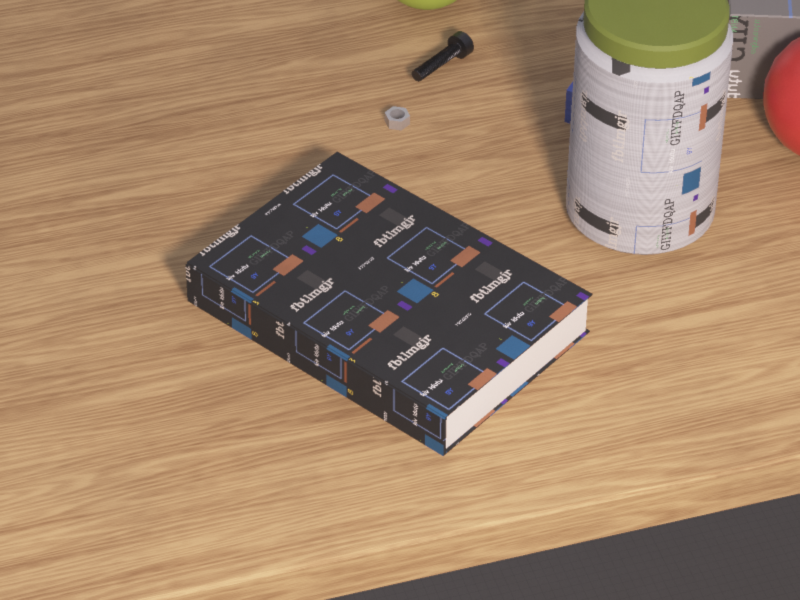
Prompt: From where this photo was taken, how far away is the nut at (397, 114), in feet?
Response: about 6 ft

Prompt: How far back from the lens is the surface at (466, 40), in feet?
Response: about 6 ft

Prompt: Please tell me the depth of the bolt at (454, 49) as seen from the camera. I need it in feet.
Response: about 6 ft

Prompt: camera to the jar at (648, 121) distance pls
I need it in feet.
Response: about 5 ft

